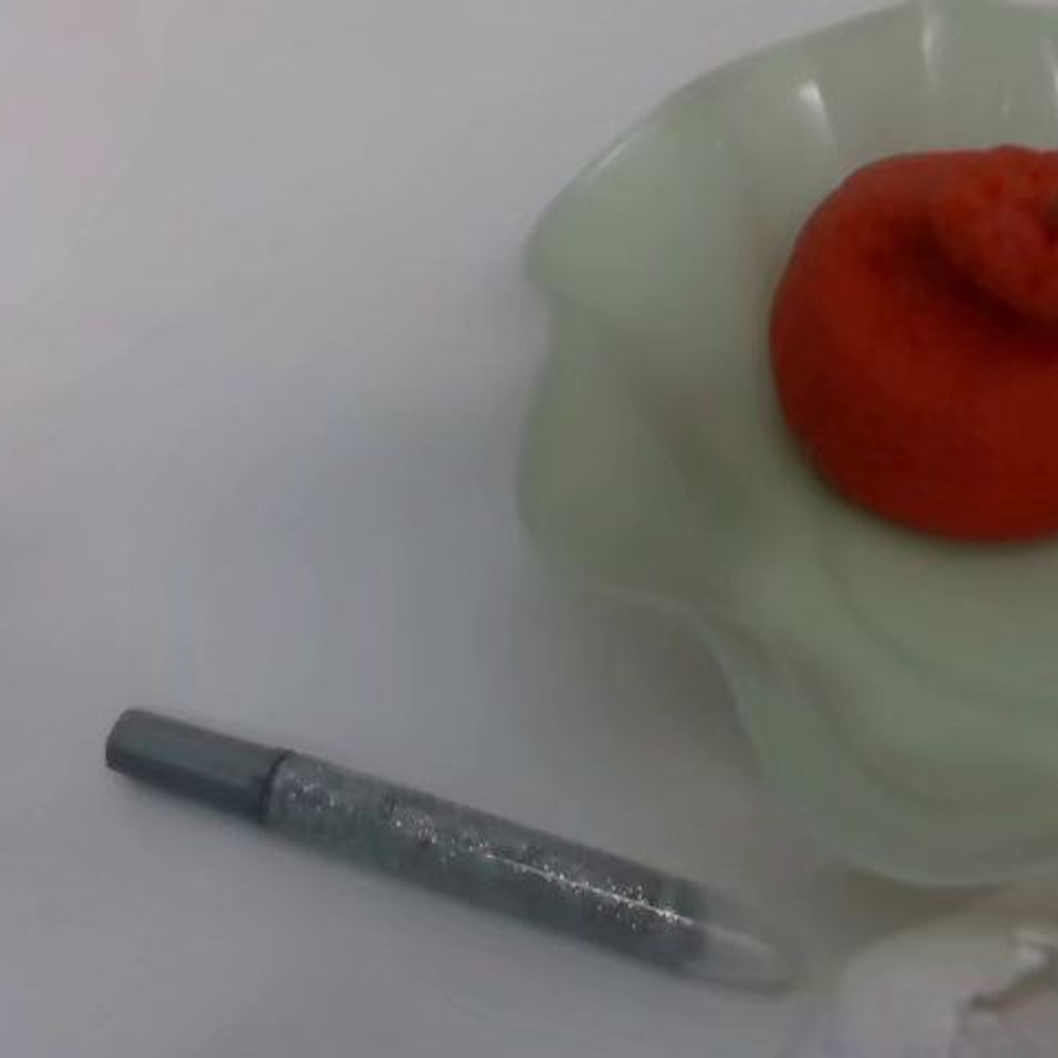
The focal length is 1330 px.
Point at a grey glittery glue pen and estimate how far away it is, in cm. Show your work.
Position in the image: (598, 898)
Edges: (110, 732), (795, 965)
Size in the image = √((795 - 110)² + (965 - 732)²) = 724 px
Physical size ≈ 12.9 cm
Distance from the camera = focal length × physical size / size in the image = 1330 × 12.9 / 724 = 23.7 cm
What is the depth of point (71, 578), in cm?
27.8
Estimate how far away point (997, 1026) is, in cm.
22.6
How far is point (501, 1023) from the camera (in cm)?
22.6
